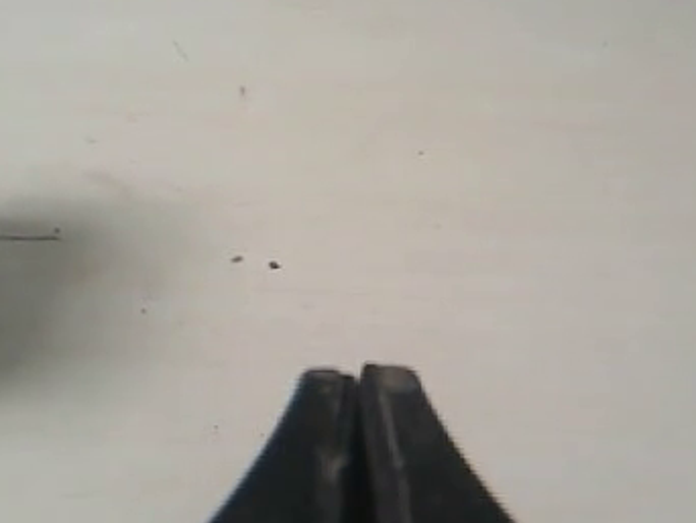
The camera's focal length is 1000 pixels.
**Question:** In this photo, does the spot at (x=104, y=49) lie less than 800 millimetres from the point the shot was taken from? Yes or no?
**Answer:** Yes.

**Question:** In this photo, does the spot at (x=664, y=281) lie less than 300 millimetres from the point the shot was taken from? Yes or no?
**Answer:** No.

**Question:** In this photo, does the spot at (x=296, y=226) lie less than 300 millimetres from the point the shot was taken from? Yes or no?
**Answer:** No.

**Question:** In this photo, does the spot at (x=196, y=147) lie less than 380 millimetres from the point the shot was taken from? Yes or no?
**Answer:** No.

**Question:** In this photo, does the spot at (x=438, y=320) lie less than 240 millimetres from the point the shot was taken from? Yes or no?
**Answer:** No.

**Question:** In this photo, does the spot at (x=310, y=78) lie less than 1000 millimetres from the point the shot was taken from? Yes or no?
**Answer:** Yes.

